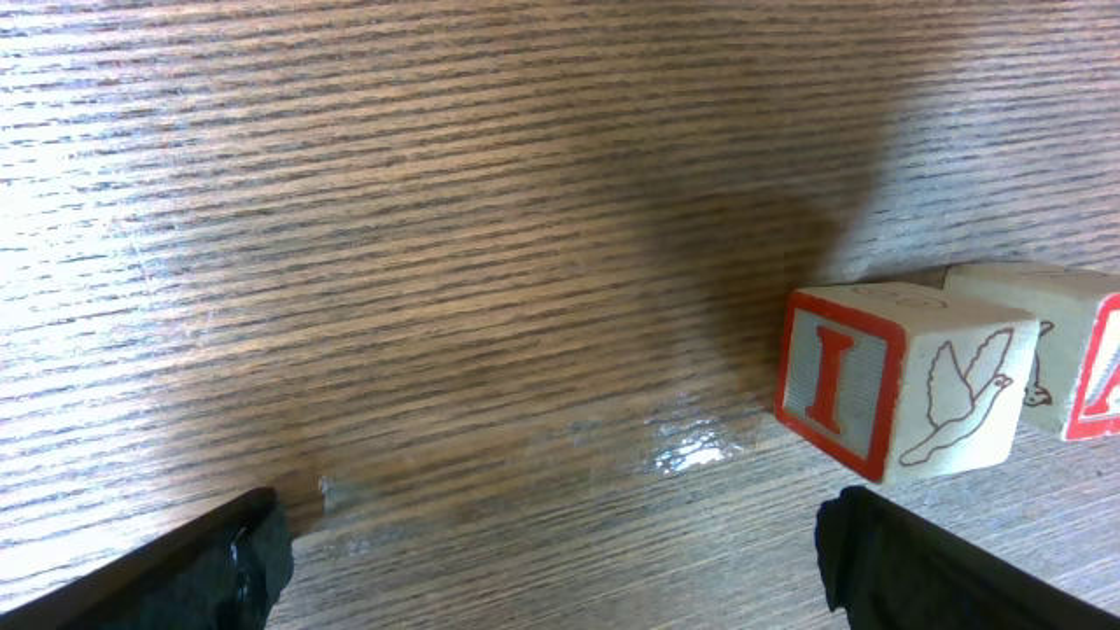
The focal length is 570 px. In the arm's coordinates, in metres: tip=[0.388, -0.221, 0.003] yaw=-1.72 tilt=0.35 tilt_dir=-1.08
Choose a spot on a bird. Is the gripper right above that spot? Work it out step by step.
Bird: at (963, 391)
Going straight down, the gripper lands at: (534, 469)
Offset right in the image ≈ 0.069 m
Offset up in the image ≈ 0.020 m
Image right, in the arm's axes = (cos(yaw), sin(yaw)) = (cos(-1.72), sin(-1.72)) = (-0.149, -0.989)
Image up, in the arm's axes = (-sin(yaw), cos(yaw)) = (0.989, -0.149)
Move = offset right * image right + offset up * image up = 0.069 * (-0.149, -0.989) + 0.020 * (0.989, -0.149) = (0.009, -0.071) m
Goal = tip + move = (0.388, -0.221) + (0.009, -0.071) = (0.397, -0.292) m
Length of the move = sqrt(0.009^2 + (-0.071)^2) = 0.072 m
Lined up (within 0.02 m)? 0.072 >= 0.02, so no
